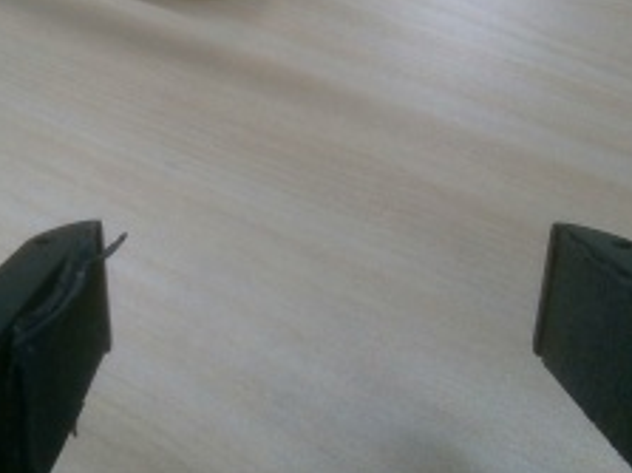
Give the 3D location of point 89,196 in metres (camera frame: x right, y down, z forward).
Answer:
(-0.060, -0.011, 0.159)

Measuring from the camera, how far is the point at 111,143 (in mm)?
169

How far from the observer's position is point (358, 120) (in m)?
0.176

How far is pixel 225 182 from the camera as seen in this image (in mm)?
163

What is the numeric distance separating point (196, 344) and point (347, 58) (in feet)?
0.329

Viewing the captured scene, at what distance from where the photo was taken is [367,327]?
0.472 ft

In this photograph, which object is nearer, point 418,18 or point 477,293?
point 477,293

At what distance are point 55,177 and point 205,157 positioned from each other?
0.135 feet

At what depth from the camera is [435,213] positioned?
161 millimetres

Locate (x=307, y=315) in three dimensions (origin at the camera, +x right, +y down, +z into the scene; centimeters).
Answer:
(-0.2, 1.8, 14.5)

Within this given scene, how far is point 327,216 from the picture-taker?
0.522ft

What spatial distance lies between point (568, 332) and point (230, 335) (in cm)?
7.4

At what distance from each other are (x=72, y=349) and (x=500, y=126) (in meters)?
0.137

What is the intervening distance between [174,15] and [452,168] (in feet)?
0.338

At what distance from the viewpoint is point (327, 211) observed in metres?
0.160

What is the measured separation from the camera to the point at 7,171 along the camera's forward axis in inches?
6.40

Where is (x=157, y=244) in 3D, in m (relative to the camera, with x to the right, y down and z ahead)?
(-0.040, 0.002, 0.153)

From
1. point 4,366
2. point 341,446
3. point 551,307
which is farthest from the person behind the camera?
point 341,446

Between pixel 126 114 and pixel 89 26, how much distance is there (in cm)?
4.2

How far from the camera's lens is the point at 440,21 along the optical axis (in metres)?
0.200

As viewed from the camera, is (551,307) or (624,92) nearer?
(551,307)

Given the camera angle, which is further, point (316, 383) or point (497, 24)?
point (497, 24)

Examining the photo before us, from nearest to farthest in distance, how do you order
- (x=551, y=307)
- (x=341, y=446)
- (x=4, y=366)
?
(x=4, y=366) < (x=551, y=307) < (x=341, y=446)
